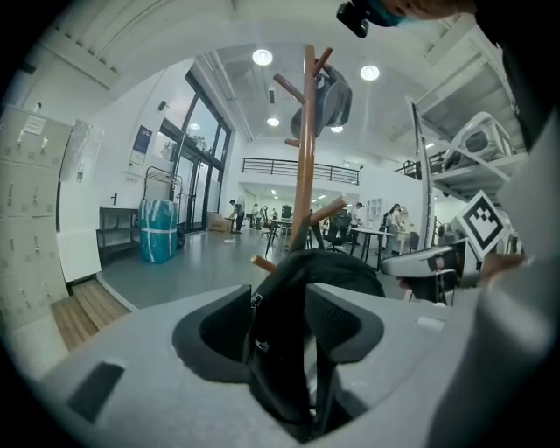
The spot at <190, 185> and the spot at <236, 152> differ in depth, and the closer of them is the spot at <190, 185>.
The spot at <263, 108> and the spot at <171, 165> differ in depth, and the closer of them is the spot at <171, 165>.
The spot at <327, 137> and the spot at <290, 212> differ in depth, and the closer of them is the spot at <290, 212>.
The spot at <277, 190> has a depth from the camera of 6.34 m.
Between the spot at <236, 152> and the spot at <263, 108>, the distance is 2.21 m.
